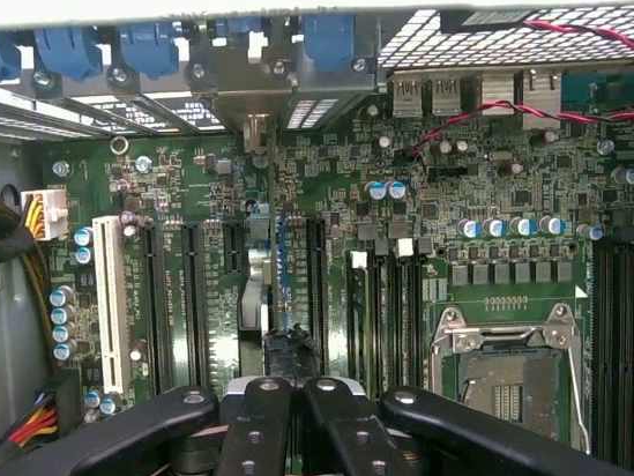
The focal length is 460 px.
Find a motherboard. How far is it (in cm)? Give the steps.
Position in the image: (430, 267)
Endpoints: (50, 245), (592, 276)
Size in pixels = sqrt((592 - 50)**2 + (276 - 245)**2) = 543 px
Actual size ~ 27.4 cm
Depth = focal length * actual size / size in pixels = 460 * 27.4 / 543 = 23.2 cm
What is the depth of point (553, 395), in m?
0.229
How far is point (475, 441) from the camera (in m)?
0.085
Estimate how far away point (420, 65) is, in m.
0.185
